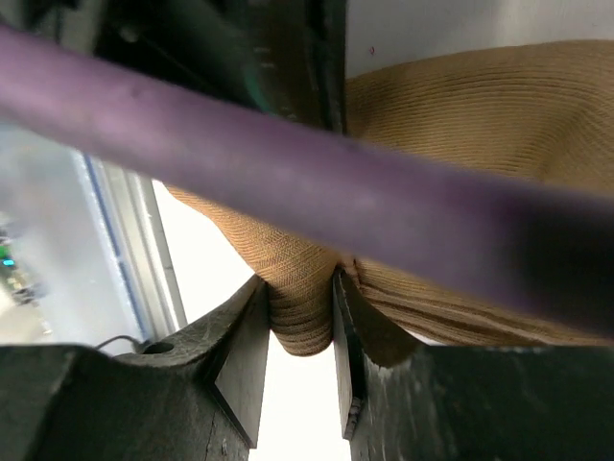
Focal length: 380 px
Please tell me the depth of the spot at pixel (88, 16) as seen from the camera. Around 2 inches.
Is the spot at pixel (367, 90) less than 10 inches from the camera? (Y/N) Y.
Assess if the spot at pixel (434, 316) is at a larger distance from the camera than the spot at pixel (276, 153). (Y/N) Y.
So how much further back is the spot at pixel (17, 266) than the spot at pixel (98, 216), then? Around 14 inches.
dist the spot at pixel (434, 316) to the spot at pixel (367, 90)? Around 3 inches.
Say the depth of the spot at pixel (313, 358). Around 8 inches.
